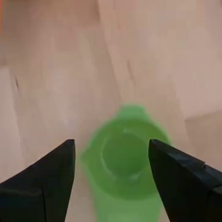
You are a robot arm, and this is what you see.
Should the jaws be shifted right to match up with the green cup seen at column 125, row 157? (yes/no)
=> Yes
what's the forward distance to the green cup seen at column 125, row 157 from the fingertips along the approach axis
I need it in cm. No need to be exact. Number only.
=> 3
